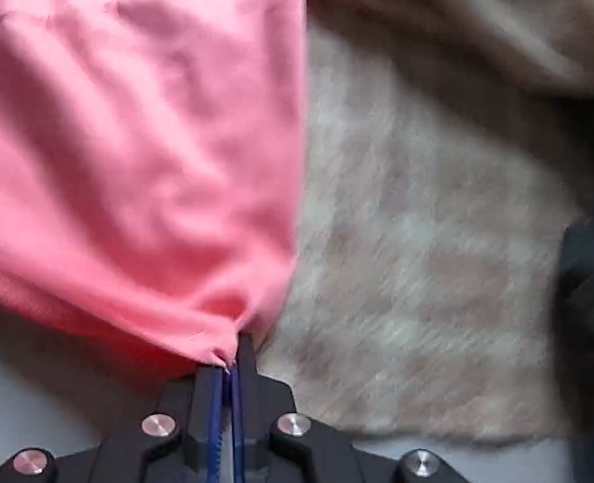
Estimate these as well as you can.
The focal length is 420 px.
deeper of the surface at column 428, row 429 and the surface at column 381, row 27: the surface at column 381, row 27
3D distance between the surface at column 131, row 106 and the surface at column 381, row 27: 113 millimetres
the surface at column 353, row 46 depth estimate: 159 millimetres
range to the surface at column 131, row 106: 121 millimetres
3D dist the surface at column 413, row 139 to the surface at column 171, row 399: 129 millimetres
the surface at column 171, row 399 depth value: 86 millimetres
